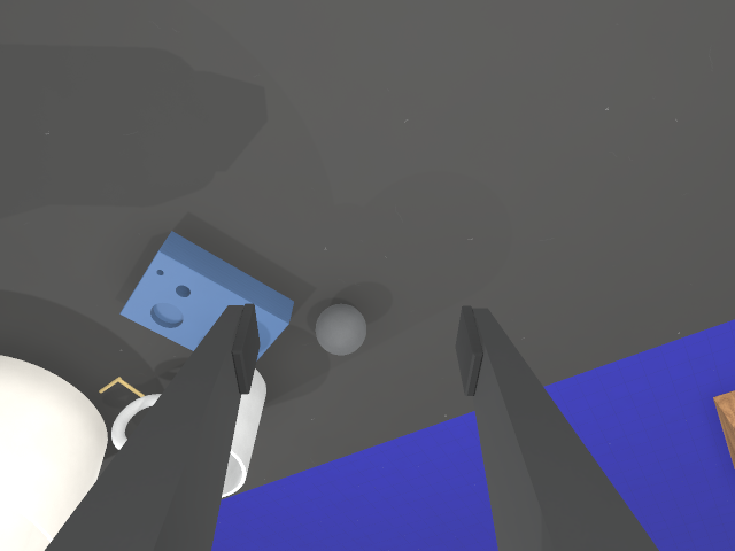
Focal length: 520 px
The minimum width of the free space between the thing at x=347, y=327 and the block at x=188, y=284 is 20mm.
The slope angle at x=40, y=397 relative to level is 81 degrees.
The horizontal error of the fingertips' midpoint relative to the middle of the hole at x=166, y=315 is 221mm.
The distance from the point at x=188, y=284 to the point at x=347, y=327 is 119mm.
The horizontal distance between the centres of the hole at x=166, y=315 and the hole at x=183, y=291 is 28mm.
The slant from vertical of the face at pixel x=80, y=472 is 7 degrees.
